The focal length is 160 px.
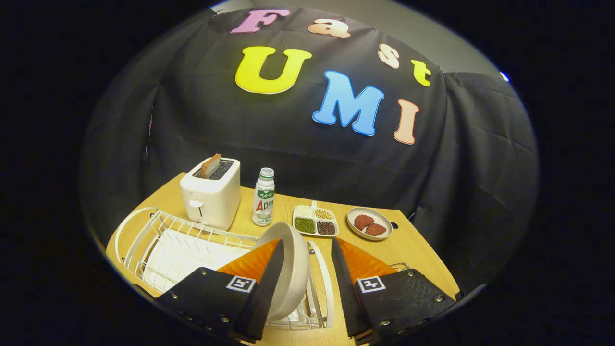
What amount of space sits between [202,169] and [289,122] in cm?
43.4

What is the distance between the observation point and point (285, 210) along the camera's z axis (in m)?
0.517

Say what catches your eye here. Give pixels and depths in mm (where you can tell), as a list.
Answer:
- off-white plate (292, 269)
- round dish (369, 223): 525 mm
- wooden desk (413, 254): 400 mm
- white wire dish rack (158, 240)
- white toaster (210, 192): 277 mm
- small white bottle (264, 197): 365 mm

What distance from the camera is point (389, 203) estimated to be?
872mm

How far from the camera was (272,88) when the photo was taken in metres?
0.549

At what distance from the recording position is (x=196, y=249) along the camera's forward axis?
0.841ft

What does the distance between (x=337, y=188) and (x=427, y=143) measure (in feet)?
2.168

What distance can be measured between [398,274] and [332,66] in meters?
0.813

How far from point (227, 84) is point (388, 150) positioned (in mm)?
864

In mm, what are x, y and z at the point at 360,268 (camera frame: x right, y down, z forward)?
(32, 67, 84)

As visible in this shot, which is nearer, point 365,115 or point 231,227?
point 231,227

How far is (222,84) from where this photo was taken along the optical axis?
0.480m

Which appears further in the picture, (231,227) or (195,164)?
(195,164)

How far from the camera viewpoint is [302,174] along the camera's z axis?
72.5 centimetres

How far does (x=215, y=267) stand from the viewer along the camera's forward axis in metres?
0.235

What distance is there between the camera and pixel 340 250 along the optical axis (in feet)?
0.366

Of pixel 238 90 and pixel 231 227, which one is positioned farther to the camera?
pixel 238 90

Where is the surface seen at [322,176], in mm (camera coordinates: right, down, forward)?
(53, -18, 744)
